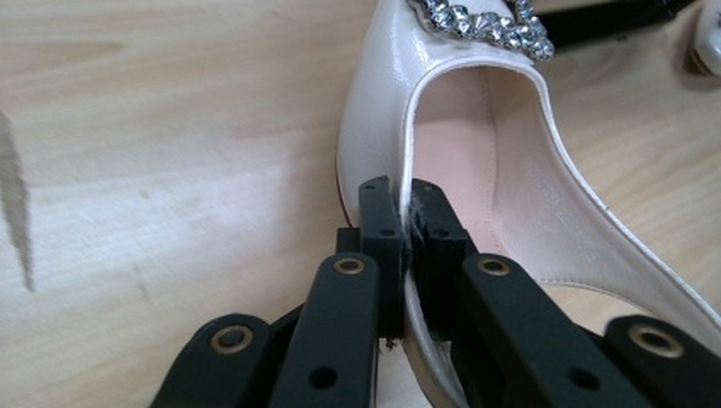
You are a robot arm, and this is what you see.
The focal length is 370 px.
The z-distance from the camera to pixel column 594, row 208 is 13.5 cm.
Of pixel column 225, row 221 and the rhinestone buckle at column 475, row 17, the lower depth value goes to the rhinestone buckle at column 475, row 17.
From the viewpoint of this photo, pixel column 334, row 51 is 20.6 cm away.
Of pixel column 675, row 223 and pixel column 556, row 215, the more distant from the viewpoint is pixel column 675, row 223.
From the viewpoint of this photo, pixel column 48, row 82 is 15.3 cm away.
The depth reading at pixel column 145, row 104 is 16.5 cm.
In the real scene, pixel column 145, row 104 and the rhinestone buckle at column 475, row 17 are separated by 14.4 cm, point to point.
